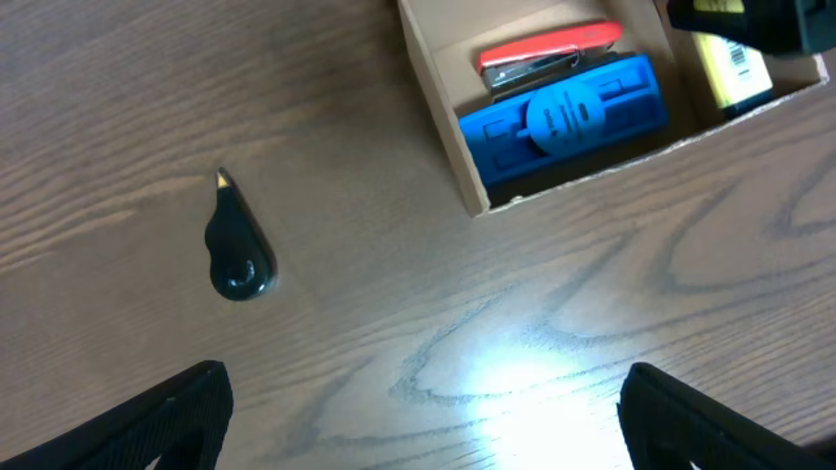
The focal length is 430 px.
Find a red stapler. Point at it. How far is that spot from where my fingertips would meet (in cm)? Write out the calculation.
Where the fingertips would meet: pixel (416, 386), depth ≈ 9.5 cm
Red stapler: pixel (527, 60), depth ≈ 30.3 cm
Forward = object depth - fingertip depth = 30.3 - 9.5 = 20.8 cm
Right of the fingertips ≈ 7.7 cm
Down from the fingertips ≈ -15.9 cm
Distance = √(forward² + right² + down²) = √(20.8² + 7.7² + (-15.9)²) = 27.3 cm
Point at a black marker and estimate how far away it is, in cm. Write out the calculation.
Pixel: (242, 269)
Edges: (208, 247), (255, 223)
Apparent size = √((255 - 208)² + (247 - 223)²) = 53 px
Physical size ≈ 3.8 cm
Distance = focal length · physical size / apparent size = 430 · 3.8 / 53 = 30.8 cm
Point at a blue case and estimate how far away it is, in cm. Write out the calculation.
Pixel: (596, 109)
Edges: (551, 84), (576, 155)
Apparent size = √((576 - 551)² + (155 - 84)²) = 75 px
Physical size ≈ 5.2 cm
Distance = focal length · physical size / apparent size = 430 · 5.2 / 75 = 29.8 cm
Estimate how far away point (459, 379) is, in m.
0.322
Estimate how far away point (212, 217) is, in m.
0.318
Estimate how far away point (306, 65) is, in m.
0.329
